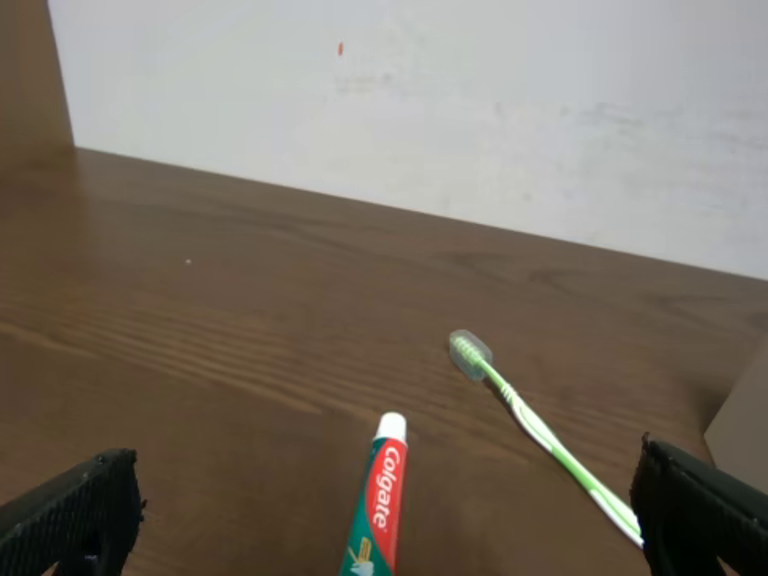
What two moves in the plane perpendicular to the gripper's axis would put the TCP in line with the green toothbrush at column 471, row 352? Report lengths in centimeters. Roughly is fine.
right by 7 centimeters and down by 13 centimeters
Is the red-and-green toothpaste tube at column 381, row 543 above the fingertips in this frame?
no
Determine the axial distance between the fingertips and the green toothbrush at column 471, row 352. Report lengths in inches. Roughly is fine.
roughly 9 inches
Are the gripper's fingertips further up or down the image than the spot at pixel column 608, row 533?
up
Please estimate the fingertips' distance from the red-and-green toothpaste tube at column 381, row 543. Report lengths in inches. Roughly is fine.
roughly 7 inches
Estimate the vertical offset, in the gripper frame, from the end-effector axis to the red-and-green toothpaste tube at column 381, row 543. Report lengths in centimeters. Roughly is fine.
down by 14 centimeters
